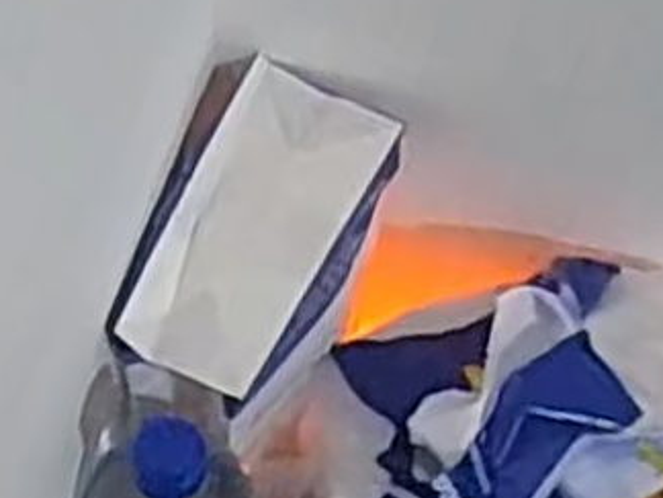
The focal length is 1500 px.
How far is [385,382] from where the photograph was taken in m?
0.71

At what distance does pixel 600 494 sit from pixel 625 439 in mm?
28

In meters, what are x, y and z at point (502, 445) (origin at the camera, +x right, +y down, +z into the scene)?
(0.076, 0.087, 0.677)

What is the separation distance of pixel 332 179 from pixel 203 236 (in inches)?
2.41

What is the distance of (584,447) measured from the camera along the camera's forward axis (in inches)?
27.30

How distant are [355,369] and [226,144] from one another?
0.421ft

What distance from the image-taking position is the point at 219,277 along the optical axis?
2.120ft

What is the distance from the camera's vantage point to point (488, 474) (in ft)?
2.19

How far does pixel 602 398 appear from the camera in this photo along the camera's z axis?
696 mm

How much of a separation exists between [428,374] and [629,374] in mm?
91

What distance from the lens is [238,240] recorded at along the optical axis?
2.135ft

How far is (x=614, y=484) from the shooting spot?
70.1 centimetres

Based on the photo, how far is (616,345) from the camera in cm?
70.0

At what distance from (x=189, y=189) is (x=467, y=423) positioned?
6.25 inches

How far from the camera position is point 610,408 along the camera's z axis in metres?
0.70

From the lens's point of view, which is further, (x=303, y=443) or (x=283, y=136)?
(x=303, y=443)

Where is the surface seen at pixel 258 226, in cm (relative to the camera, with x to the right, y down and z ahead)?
(-3.1, -1.0, 65.2)

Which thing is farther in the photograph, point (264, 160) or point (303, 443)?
point (303, 443)

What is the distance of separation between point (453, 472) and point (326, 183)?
0.14m

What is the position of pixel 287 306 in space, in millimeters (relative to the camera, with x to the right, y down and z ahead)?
(-19, 24, 637)

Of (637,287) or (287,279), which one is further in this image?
(637,287)
